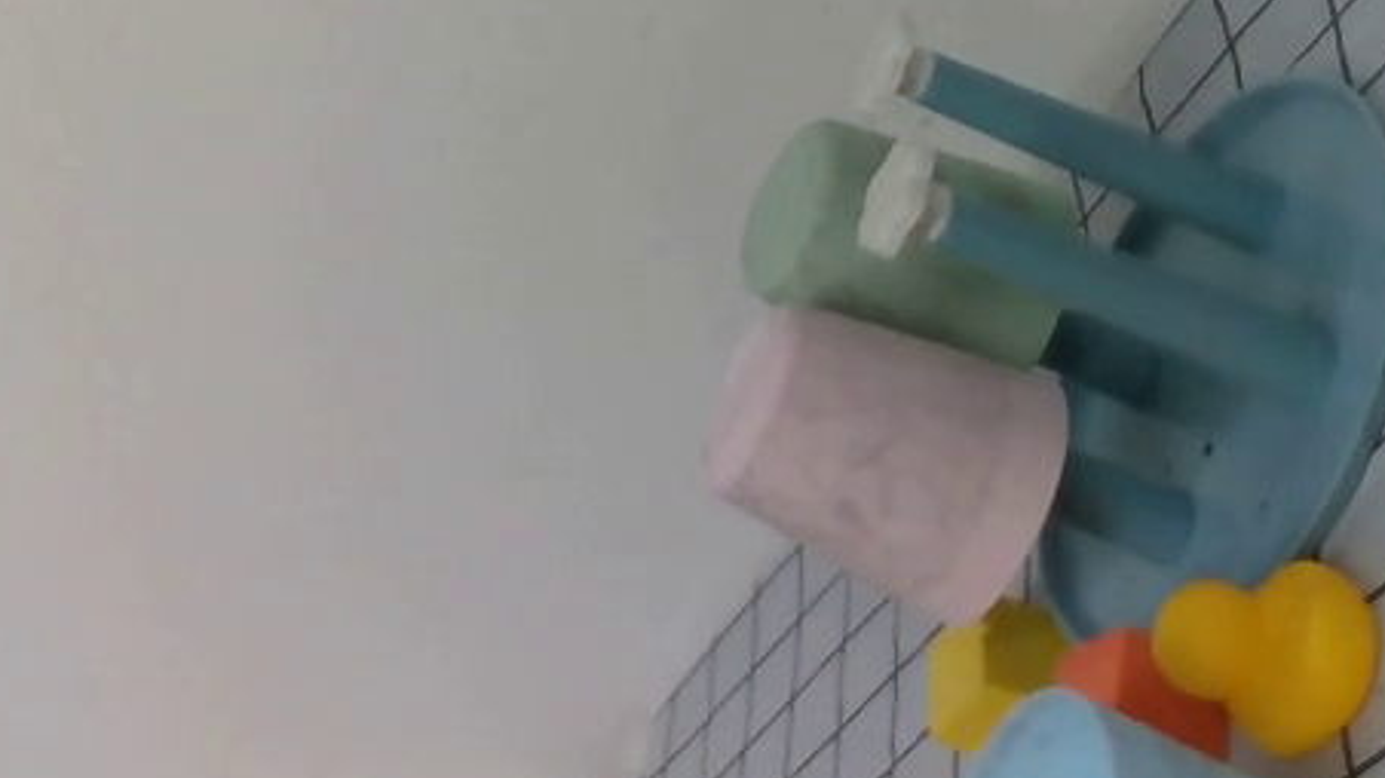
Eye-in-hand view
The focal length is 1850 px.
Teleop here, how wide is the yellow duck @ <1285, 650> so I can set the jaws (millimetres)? Approximately 41 mm.
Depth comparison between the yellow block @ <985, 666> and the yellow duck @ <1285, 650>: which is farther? The yellow block is further.
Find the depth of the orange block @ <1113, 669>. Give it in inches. It's 16.3 in away.
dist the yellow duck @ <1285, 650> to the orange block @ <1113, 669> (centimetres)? approx 4.6 cm
